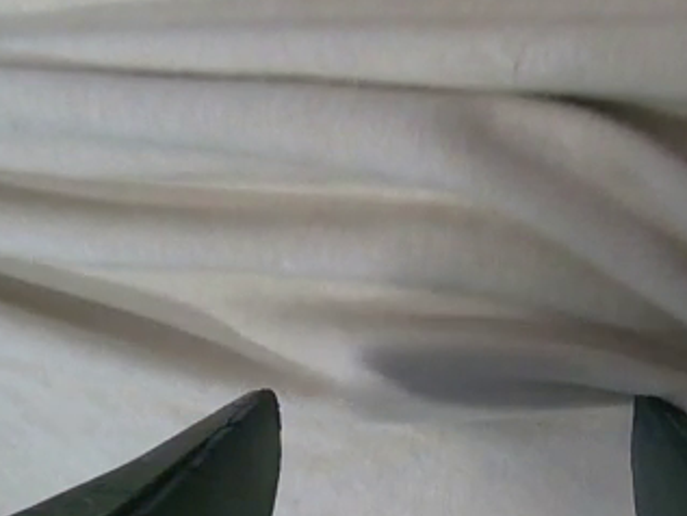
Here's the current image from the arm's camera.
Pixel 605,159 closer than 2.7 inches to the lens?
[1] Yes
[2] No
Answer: [2] No
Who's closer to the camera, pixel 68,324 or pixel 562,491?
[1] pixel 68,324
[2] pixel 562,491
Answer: [2] pixel 562,491
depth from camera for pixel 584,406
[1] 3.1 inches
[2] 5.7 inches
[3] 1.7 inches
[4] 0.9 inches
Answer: [2] 5.7 inches
